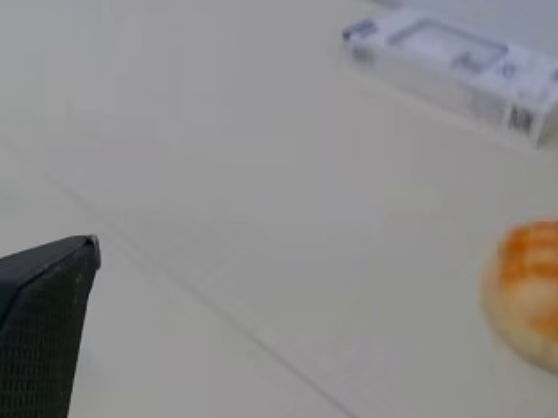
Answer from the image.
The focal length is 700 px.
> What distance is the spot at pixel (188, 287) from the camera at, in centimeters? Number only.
35.6
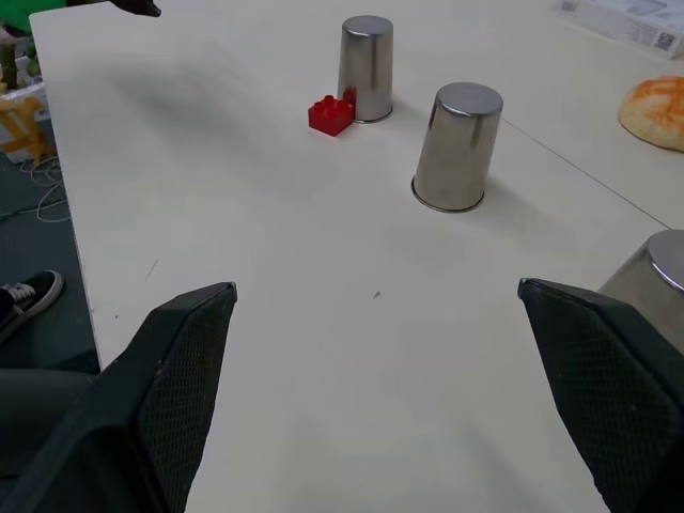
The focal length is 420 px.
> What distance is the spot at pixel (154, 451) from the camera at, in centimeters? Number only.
6.0
